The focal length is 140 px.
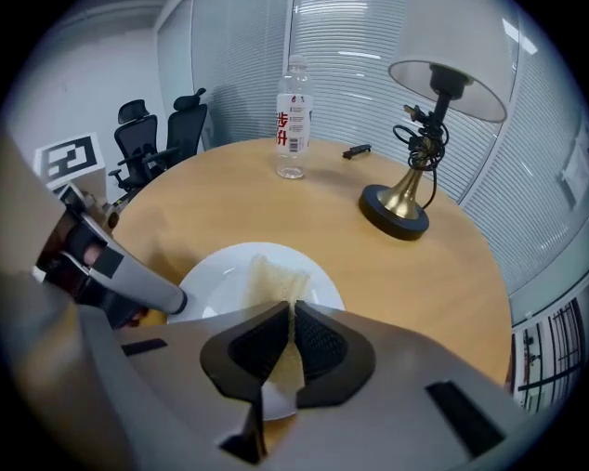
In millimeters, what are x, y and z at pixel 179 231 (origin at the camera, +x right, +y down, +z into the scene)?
(-168, -5, 173)

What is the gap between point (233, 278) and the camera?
0.422ft

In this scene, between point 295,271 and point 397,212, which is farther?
point 397,212

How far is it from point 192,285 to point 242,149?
498mm

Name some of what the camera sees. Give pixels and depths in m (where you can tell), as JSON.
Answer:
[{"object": "pale yellow sponge", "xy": [269, 278]}, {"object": "plate", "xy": [217, 282], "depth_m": 0.124}, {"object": "bottle", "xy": [292, 92]}]

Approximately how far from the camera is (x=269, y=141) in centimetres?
53.0

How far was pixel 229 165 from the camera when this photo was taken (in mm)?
332

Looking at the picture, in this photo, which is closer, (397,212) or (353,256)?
(353,256)

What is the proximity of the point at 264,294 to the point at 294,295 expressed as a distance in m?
0.027

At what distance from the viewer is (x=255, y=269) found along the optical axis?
13.5 centimetres

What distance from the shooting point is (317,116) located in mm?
623

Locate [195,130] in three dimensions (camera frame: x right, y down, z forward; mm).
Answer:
(-749, -791, 778)

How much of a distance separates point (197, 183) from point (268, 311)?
1.033 ft

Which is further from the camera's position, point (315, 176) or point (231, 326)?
point (315, 176)

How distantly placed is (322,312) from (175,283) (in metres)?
0.156

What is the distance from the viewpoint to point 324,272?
13.5 centimetres

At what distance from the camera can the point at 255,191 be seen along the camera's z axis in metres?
0.248

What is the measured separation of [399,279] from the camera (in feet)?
0.470
